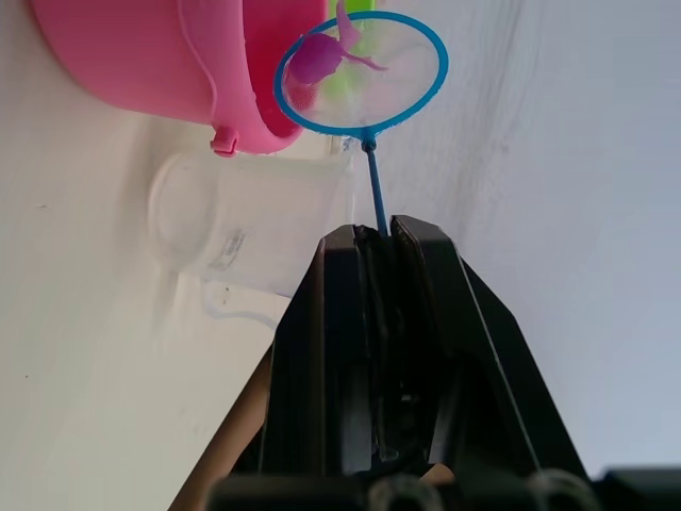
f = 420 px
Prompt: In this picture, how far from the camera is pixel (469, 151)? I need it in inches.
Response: 27.2 inches

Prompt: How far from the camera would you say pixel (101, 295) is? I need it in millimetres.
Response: 231 millimetres

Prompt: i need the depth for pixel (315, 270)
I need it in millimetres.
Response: 72 millimetres

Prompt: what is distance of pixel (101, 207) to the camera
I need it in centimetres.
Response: 21.7 centimetres

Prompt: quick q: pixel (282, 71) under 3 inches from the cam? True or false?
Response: False

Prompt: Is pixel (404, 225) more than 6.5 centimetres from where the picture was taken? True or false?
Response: True

